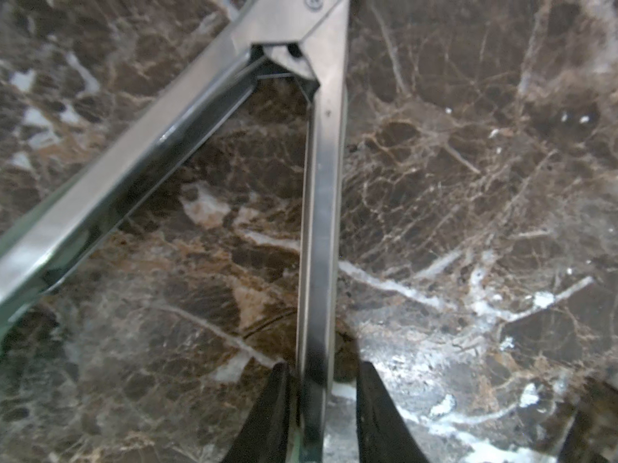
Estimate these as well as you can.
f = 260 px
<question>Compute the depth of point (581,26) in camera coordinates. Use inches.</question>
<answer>That's 3.7 in.</answer>
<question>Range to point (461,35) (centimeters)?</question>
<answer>Roughly 9.2 cm.</answer>
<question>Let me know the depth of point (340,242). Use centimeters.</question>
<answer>Its depth is about 9.5 cm.</answer>
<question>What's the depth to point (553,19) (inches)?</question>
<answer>The depth is 3.7 in.</answer>
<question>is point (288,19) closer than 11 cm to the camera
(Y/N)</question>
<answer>Y.</answer>
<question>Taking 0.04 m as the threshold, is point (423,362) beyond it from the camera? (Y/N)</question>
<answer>Y.</answer>
